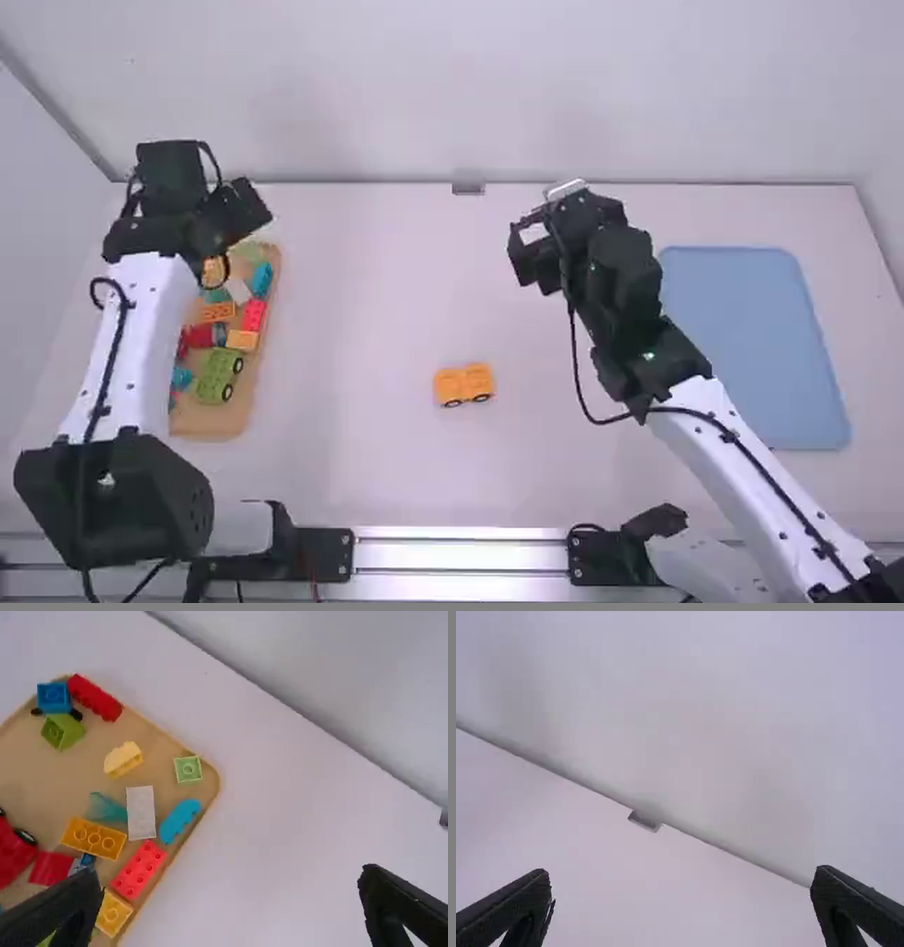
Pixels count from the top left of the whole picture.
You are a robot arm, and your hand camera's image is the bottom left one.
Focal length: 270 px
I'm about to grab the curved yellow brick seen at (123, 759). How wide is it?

Around 3.3 cm

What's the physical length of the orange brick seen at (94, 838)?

Around 6.5 cm

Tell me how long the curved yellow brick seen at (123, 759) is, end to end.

Around 4.9 cm

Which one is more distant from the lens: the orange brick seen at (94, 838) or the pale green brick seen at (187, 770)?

The pale green brick

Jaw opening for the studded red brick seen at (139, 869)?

Around 3.4 cm

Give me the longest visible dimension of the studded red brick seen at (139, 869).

Around 6.6 cm

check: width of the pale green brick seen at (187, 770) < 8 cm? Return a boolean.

True

